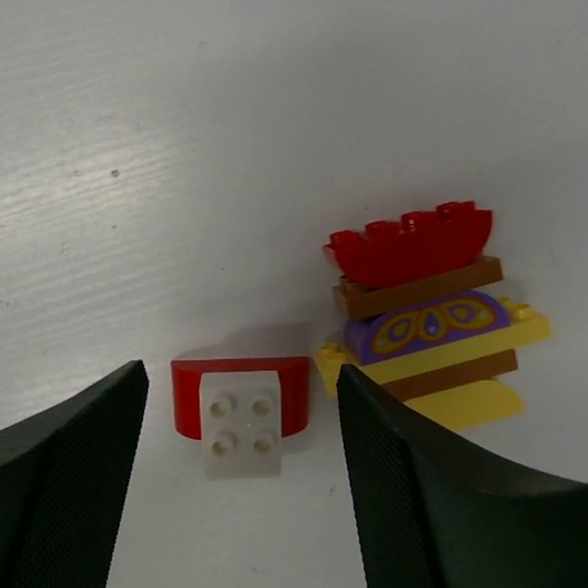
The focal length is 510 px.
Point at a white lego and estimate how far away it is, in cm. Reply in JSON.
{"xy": [239, 402], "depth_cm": 20.2}
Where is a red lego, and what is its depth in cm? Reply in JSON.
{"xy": [431, 243], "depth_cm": 19.2}
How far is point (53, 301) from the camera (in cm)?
22.4
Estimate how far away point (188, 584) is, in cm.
25.5
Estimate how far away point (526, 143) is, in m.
0.21
